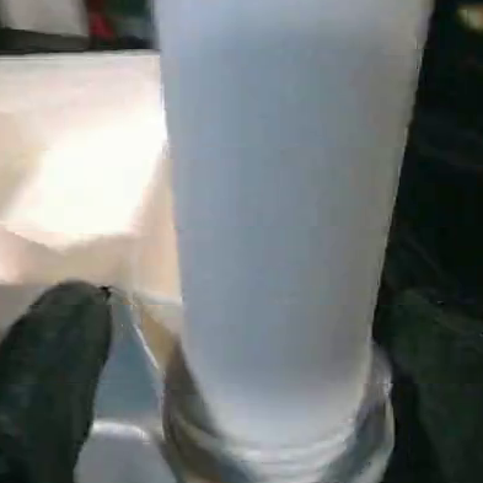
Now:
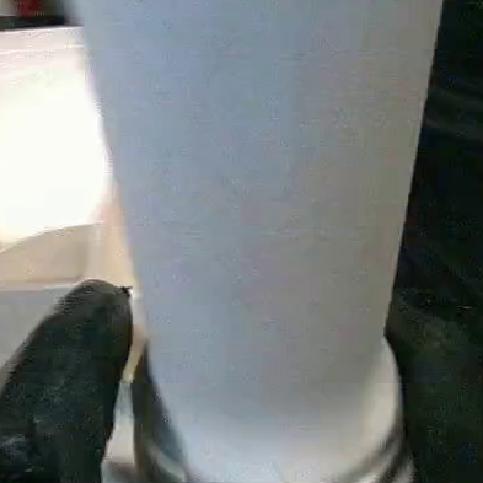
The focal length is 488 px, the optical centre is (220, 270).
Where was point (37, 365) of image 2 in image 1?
on the gripper
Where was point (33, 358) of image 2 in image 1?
on the gripper
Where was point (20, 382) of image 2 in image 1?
on the gripper
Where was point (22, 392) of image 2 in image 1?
on the gripper
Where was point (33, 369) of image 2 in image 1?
on the gripper
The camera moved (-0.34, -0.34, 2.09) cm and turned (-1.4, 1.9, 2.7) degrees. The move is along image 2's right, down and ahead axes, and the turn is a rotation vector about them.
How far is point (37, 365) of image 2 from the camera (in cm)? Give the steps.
Match in image 1: it moves with the camera, so can't triangulate
Depth: about 7.0 cm
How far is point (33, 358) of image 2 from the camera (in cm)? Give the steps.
Match in image 1: it moves with the camera, so can't triangulate
Depth: about 7.1 cm
